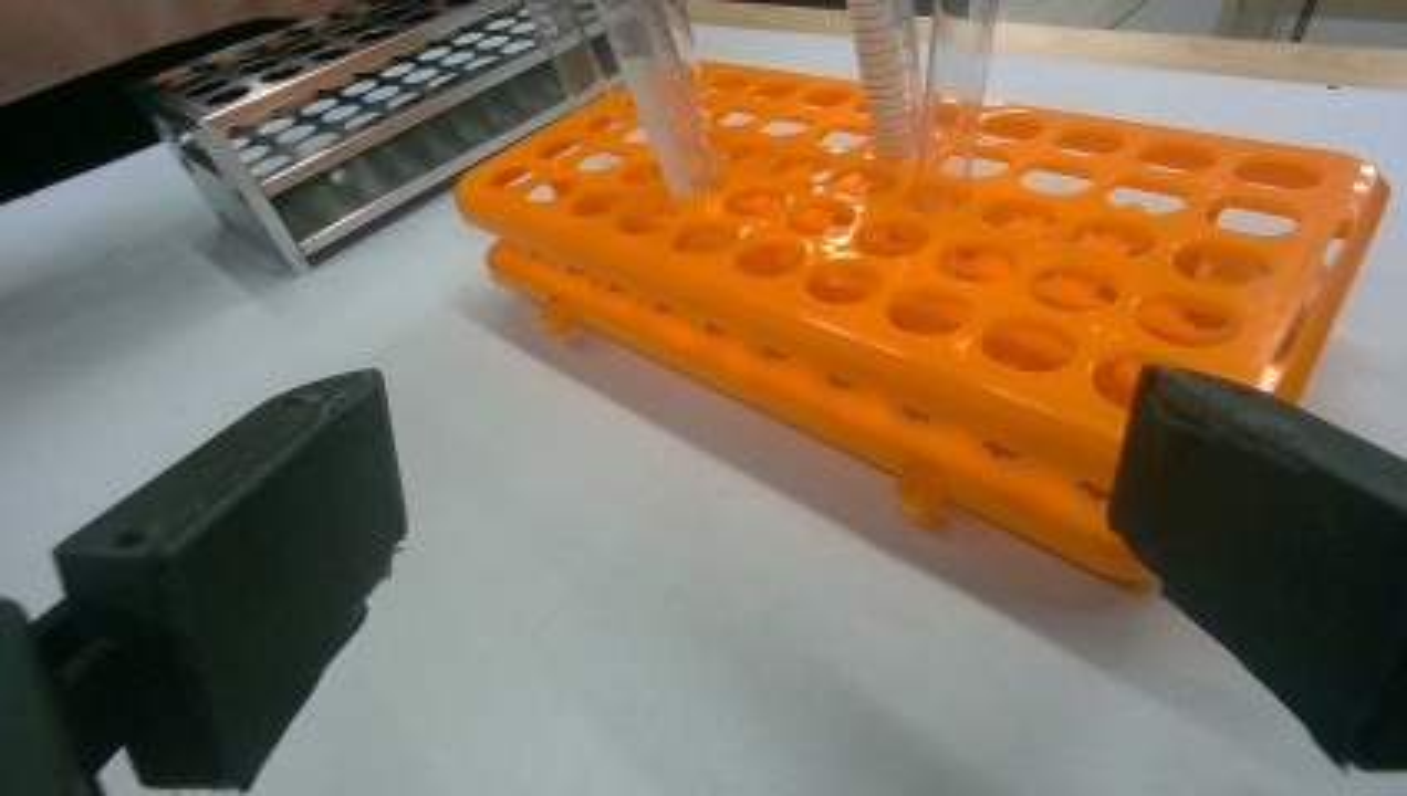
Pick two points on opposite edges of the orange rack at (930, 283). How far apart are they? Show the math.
True size ≈ 23.2 cm
Opposite edges: (489, 258), (1307, 377)
Size in pixels = √((1307 - 489)² + (377 - 258)²) = 827 px
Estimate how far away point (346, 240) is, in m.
0.342
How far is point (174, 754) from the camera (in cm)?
6.0
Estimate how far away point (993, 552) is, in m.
0.170
